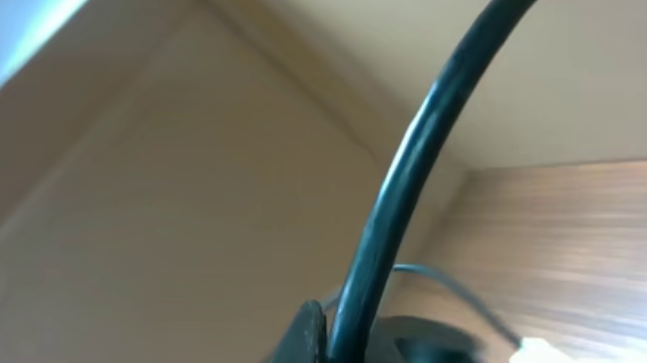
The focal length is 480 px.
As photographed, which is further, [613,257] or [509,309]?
[509,309]

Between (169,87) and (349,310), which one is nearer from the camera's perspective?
(349,310)

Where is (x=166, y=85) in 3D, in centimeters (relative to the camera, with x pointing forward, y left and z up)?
(79.0, 25.9, 15.9)

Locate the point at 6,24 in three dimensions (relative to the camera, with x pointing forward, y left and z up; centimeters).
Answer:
(87.5, 58.5, 29.1)

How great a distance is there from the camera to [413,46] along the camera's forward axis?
2.381ft

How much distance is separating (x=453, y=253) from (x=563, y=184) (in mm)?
223

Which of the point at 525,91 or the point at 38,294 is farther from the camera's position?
the point at 38,294

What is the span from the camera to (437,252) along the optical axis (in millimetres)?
896

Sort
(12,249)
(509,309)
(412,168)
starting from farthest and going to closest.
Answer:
(12,249), (509,309), (412,168)

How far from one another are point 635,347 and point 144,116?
73.5 centimetres

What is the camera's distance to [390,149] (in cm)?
91.2

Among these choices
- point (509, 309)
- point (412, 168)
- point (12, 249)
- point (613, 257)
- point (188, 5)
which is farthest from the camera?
point (188, 5)

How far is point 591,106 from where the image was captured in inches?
24.40

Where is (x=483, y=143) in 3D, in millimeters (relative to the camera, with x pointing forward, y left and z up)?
(865, -294, 71)

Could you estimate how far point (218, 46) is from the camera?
814 millimetres

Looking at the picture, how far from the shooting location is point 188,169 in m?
0.804

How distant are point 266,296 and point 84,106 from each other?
43.2 cm

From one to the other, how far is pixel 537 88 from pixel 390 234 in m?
0.662

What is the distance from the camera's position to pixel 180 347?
2.646 feet

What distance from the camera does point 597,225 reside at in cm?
63.1

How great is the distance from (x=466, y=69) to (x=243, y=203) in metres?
0.774

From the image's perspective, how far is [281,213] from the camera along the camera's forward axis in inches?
33.63

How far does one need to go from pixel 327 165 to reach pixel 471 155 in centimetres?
28.9
